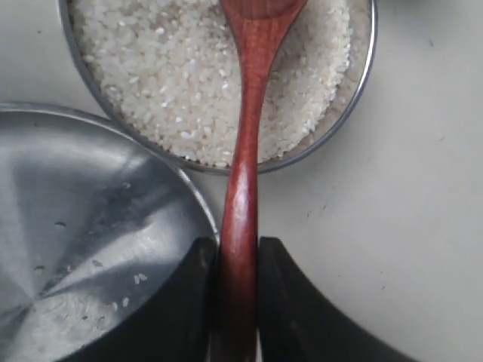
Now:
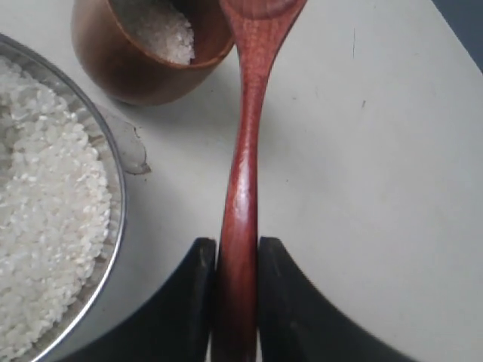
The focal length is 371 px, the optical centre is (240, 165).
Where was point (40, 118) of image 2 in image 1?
out of view
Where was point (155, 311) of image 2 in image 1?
on the gripper
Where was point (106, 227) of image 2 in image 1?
[348, 58]
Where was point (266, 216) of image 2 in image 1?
[440, 94]
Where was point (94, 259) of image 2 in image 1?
[336, 86]
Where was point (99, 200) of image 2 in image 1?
[344, 33]
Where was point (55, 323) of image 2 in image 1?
[310, 130]
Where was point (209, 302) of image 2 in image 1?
on the gripper
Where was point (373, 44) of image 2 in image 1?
out of view
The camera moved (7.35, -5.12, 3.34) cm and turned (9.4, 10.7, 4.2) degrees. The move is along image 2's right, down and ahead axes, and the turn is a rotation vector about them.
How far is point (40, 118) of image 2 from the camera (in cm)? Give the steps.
Match in image 1: out of view, so can't triangulate
Depth ≈ 16.0 cm
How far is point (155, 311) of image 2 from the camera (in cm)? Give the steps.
Match in image 1: it moves with the camera, so can't triangulate
Depth ≈ 7.5 cm
